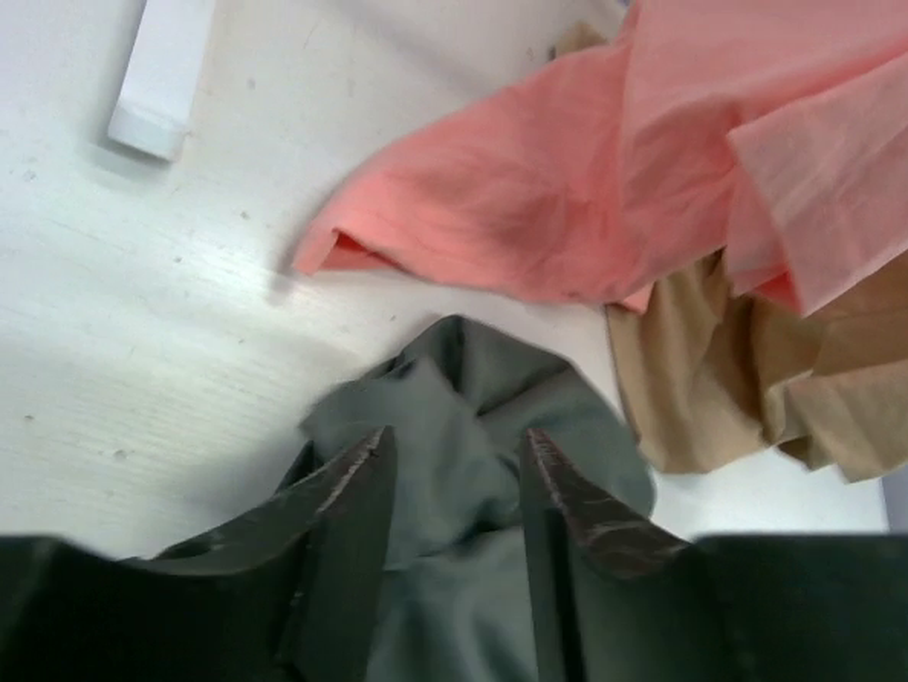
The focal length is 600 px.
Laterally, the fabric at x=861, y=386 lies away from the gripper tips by 24 cm right.
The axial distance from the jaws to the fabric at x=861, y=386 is 14 cm.
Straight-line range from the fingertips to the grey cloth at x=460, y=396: 16 cm.
